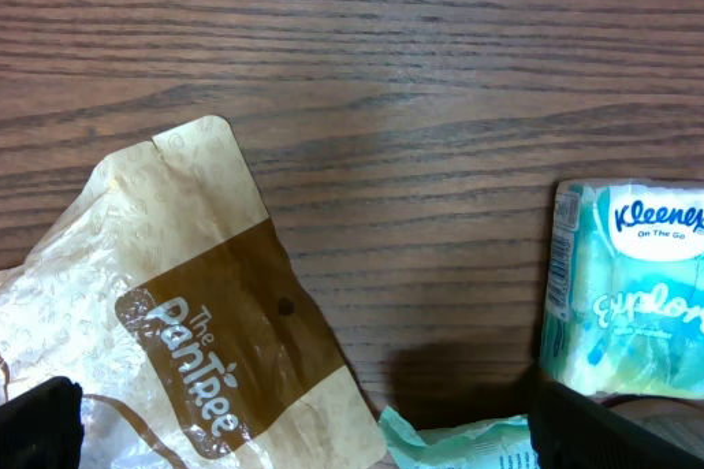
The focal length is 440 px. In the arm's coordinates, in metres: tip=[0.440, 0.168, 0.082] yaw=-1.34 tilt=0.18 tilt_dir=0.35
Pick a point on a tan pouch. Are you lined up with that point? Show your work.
Tan pouch: pixel (153, 305)
Spot straight below the gripper: (324, 274)
Gap right in the image ≈ -0.057 m
Gap up in the image ≈ 0.000 m
Image right, in the arm's axes = (cos(yaw), sin(yaw)) = (cos(-1.34), sin(-1.34)) = (0.229, -0.973)
Image up, in the arm's axes = (-sin(yaw), cos(yaw)) = (0.973, 0.229)
Move = gap right × image right + gap up × image up = -0.057 × (0.229, -0.973) + 0.000 × (0.973, 0.229) = (-0.013, 0.055) m
New position = tip + move = (0.440, 0.168) + (-0.013, 0.055) = (0.427, 0.223) m
Length of the move = √((-0.013)² + 0.055²) = 0.057 m
Lined up (within 0.02 m)? 0.057 ≥ 0.02, so no
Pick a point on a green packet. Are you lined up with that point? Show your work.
Green packet: pixel (479, 454)
Spot straight below the gripper: (324, 274)
Gap right in the image ≈ 0.056 m
Gap up in the image ≈ -0.054 m
Image right, in the arm's axes = (cos(yaw), sin(yaw)) = (cos(-1.34), sin(-1.34)) = (0.229, -0.973)
Image up, in the arm's axes = (-sin(yaw), cos(yaw)) = (0.973, 0.229)
Move = gap right × image right + gap up × image up = 0.056 × (0.229, -0.973) + (-0.054) × (0.973, 0.229) = (-0.040, -0.067) m
New position = tip + move = (0.440, 0.168) + (-0.040, -0.067) = (0.400, 0.101) m
Length of the move = √((-0.040)² + (-0.067)²) = 0.078 m
Lined up (within 0.02 m)? 0.078 ≥ 0.02, so no
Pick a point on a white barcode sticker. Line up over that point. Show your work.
White barcode sticker: pixel (563, 237)
Spot straight below the gripper: (324, 274)
Gap right in the image ≈ 0.085 m
Gap up in the image ≈ 0.021 m
Image right, in the arm's axes = (cos(yaw), sin(yaw)) = (cos(-1.34), sin(-1.34)) = (0.229, -0.973)
Image up, in the arm's axes = (-sin(yaw), cos(yaw)) = (0.973, 0.229)
Move = gap right × image right + gap up × image up = 0.085 × (0.229, -0.973) + 0.021 × (0.973, 0.229) = (0.040, -0.078) m
New position = tip + move = (0.440, 0.168) + (0.040, -0.078) = (0.480, 0.090) m
Length of the move = √(0.040² + (-0.078)²) = 0.088 m
Lined up before the move (within 0.02 m)? 0.088 ≥ 0.02, so no
